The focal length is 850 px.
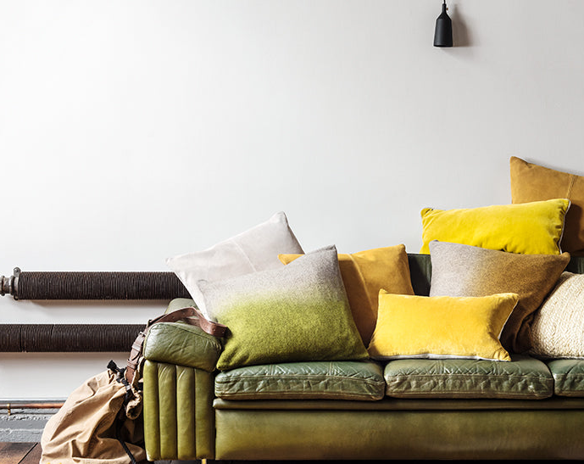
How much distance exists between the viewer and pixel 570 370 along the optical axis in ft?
10.1

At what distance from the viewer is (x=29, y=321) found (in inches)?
164

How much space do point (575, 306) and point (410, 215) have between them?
3.36ft

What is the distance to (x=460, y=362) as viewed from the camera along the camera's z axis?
10.3 ft

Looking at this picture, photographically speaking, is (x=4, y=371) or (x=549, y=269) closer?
(x=549, y=269)

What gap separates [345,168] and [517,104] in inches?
34.8

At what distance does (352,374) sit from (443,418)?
379mm

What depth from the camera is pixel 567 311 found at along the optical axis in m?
3.32

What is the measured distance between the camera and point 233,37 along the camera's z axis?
13.4ft

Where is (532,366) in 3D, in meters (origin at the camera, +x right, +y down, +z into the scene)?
(0.90, 0.50, 3.12)

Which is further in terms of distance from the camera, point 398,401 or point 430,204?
point 430,204

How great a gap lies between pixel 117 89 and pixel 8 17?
2.01 ft

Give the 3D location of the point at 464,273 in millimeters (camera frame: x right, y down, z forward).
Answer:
(719, 174, 3507)

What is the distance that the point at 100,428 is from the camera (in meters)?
3.27

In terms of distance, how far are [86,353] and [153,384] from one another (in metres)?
1.12

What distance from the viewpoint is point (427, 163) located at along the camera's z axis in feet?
13.4

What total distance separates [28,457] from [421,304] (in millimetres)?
1768

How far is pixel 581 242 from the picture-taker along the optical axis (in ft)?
12.7

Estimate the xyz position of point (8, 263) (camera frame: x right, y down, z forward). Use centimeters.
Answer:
(-137, 15, 417)

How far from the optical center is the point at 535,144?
4047 millimetres
